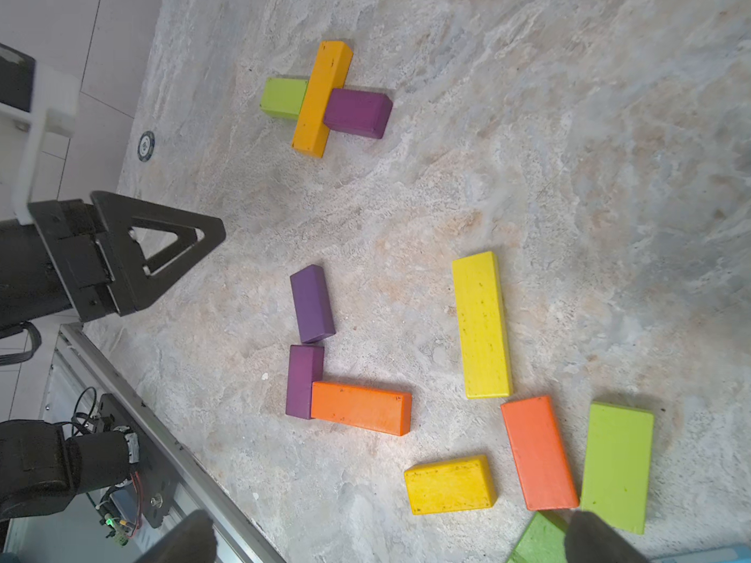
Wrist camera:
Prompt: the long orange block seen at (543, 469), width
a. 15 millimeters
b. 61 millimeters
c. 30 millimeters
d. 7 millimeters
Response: c

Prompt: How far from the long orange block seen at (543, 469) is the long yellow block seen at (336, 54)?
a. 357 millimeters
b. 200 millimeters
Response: a

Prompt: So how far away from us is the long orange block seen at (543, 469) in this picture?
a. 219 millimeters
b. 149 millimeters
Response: a

